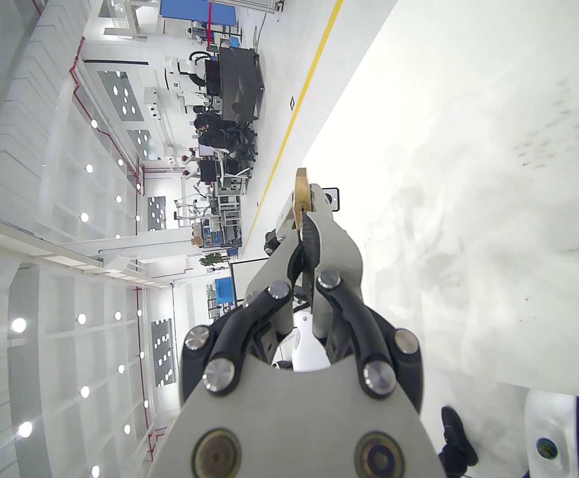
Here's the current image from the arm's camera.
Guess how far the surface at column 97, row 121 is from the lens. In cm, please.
Roughly 429.1 centimetres

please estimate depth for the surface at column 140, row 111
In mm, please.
Roughly 4949 millimetres

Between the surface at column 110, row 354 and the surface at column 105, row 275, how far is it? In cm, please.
Roughly 166.6 centimetres

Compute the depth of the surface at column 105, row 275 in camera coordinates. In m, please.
Roughly 4.390 metres

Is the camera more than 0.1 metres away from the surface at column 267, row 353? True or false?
False

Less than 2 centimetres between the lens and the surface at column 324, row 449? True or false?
False

